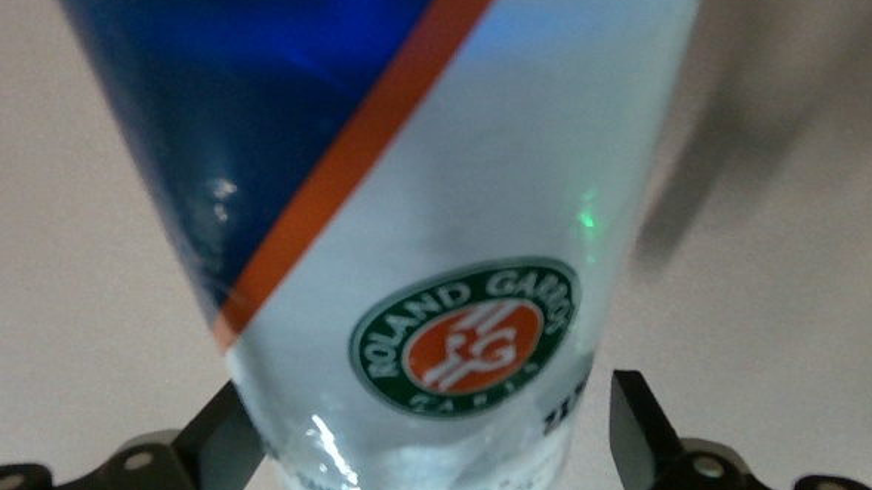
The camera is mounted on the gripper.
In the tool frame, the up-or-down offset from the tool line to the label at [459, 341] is 53 millimetres up.
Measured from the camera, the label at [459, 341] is 65 millimetres away.
